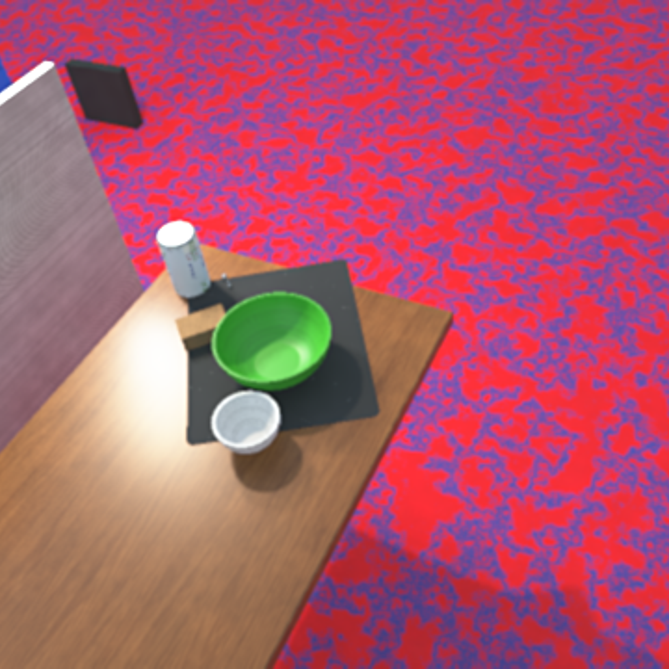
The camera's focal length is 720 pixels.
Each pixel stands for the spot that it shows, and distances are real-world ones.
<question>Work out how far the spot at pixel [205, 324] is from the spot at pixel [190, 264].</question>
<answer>~112 mm</answer>
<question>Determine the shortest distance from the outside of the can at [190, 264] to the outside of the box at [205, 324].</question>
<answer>~68 mm</answer>
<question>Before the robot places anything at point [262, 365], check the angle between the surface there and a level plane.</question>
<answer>~2°</answer>
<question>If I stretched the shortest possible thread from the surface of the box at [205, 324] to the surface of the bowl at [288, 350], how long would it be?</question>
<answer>~22 mm</answer>
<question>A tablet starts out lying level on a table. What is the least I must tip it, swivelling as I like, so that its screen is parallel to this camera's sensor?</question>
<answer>~43°</answer>
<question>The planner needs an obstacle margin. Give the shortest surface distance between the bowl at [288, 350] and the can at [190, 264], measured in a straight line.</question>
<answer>~130 mm</answer>
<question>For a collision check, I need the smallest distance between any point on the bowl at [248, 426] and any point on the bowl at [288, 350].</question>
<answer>~10 mm</answer>
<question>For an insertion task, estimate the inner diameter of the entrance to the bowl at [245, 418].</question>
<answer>~88 mm</answer>
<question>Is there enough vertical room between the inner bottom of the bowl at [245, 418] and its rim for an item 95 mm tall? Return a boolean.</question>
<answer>False</answer>
